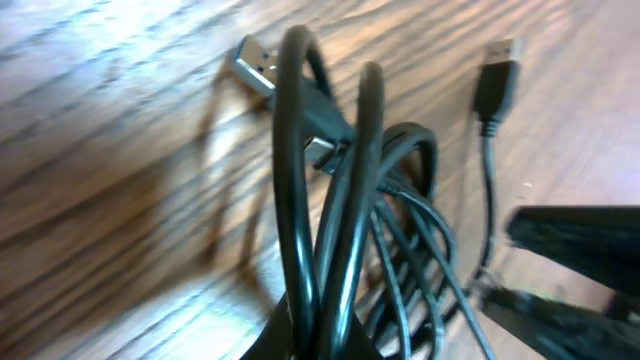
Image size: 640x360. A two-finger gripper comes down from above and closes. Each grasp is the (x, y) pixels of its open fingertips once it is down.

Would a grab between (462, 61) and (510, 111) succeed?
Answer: Yes

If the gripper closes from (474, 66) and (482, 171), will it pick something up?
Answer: No

